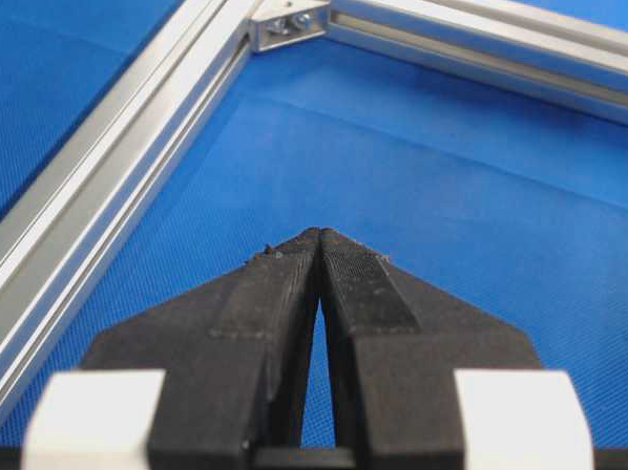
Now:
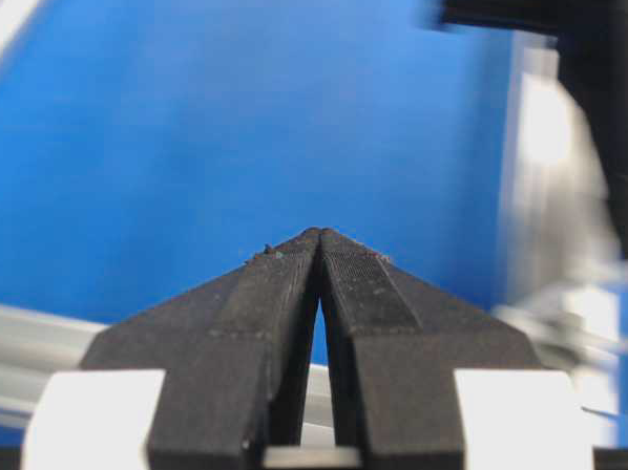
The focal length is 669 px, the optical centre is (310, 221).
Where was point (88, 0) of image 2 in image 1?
[202, 209]
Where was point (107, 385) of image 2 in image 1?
on the gripper
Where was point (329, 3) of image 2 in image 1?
[507, 253]
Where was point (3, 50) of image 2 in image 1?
[87, 280]
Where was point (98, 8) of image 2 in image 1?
[212, 224]
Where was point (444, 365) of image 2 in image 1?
on the gripper
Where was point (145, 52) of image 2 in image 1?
hidden
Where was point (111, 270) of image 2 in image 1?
out of view
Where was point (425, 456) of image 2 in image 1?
on the gripper
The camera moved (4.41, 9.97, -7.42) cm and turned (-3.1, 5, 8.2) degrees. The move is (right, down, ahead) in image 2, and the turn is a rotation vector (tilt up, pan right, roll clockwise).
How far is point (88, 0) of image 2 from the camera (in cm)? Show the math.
In image 1: (202, 209)
Lens distortion: small
Corrected for the turn = (202, 209) rotated by (3.1, -5, -8.2) degrees = (138, 192)
Disparity in y = 192 - 0 = 192 px
Pixels from centre = 192 - 221 = -29 px
Depth = (focal length * move down - pixels from centre * move ahead) / disparity = (669 * 9.97 - (-29) * (-7.42)) / 192 = (6669.93 - 215.18) / 192 = 6454.75 / 192 = 33.6 cm
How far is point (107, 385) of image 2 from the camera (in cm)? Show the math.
In image 1: it moves with the camera, so can't triangulate
Depth by eye: about 6.7 cm
